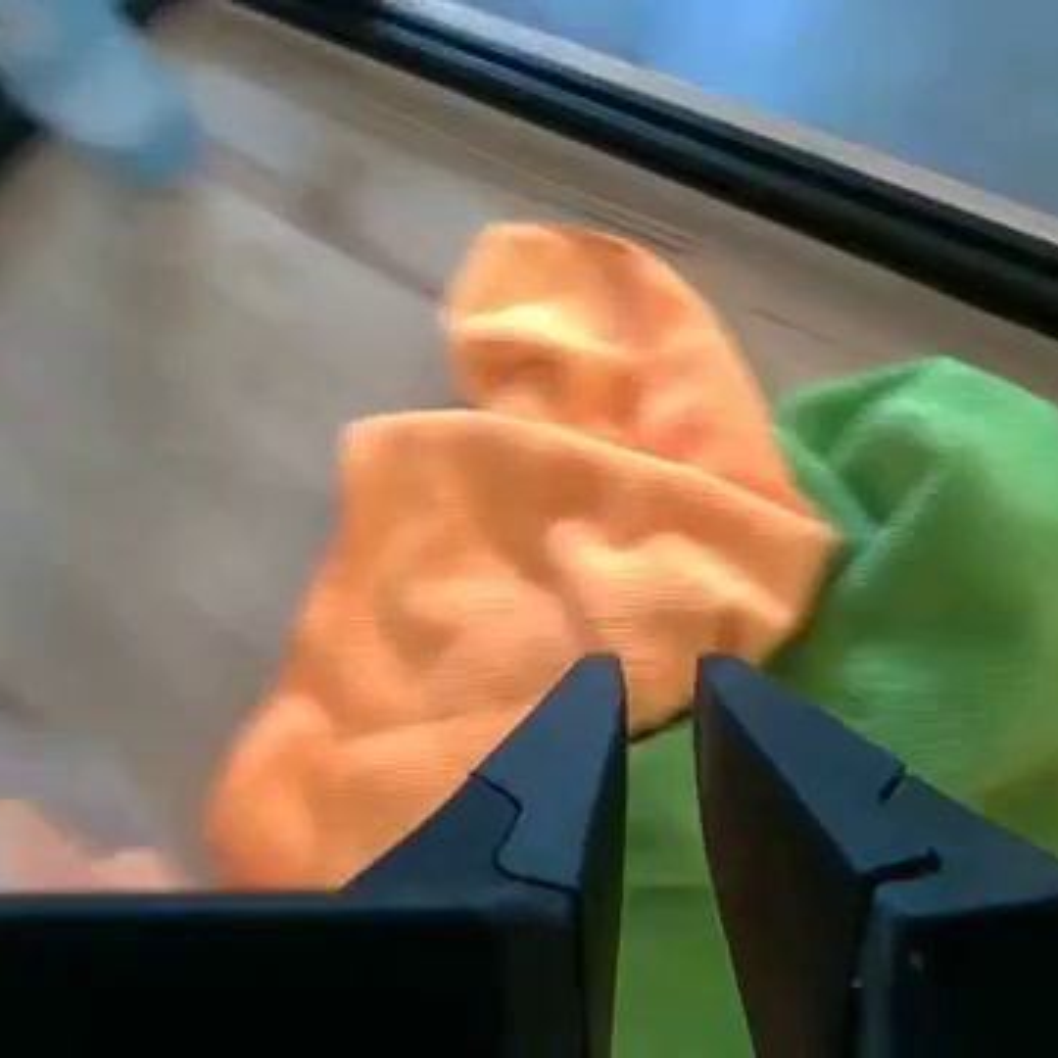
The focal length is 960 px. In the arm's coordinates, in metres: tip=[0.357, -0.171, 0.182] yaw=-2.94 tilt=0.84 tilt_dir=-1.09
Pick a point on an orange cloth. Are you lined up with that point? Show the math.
Orange cloth: at (577, 518)
Where the gripper would land, going straight down: (809, 866)
Offset right in the picture: about -0.059 m
Offset up in the picture: about 0.101 m
Picture right, in the arm's axes = (cos(yaw), sin(yaw)) = (cos(-2.94), sin(-2.94)) = (-0.980, -0.200)
Picture up, in the arm's axes = (-sin(yaw), cos(yaw)) = (0.200, -0.980)
Move = offset right * picture right + offset up * picture up = -0.059 * (-0.980, -0.200) + 0.101 * (0.200, -0.980) = (0.078, -0.087) m
Target = tip + move = (0.357, -0.171) + (0.078, -0.087) = (0.435, -0.258) m
Distance to move = sqrt(0.078^2 + (-0.087)^2) = 0.117 m
Lined up (within 0.02 m)? 0.117 >= 0.02, so no
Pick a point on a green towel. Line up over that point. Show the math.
Green towel: at (956, 648)
Where the gripper would land, going straight down: (809, 866)
Offset right in the picture: about 0.044 m
Offset up in the picture: about 0.046 m
Picture right, in the arm's axes = (cos(yaw), sin(yaw)) = (cos(-2.94), sin(-2.94)) = (-0.980, -0.200)
Picture up, in the arm's axes = (-sin(yaw), cos(yaw)) = (0.200, -0.980)
Move = offset right * picture right + offset up * picture up = 0.044 * (-0.980, -0.200) + 0.046 * (0.200, -0.980) = (-0.034, -0.054) m
Target = tip + move = (0.357, -0.171) + (-0.034, -0.054) = (0.323, -0.225) m
Distance to move = sqrt((-0.034)^2 + (-0.054)^2) = 0.064 m
Lined up before the move (within 0.02 m)? 0.064 >= 0.02, so no
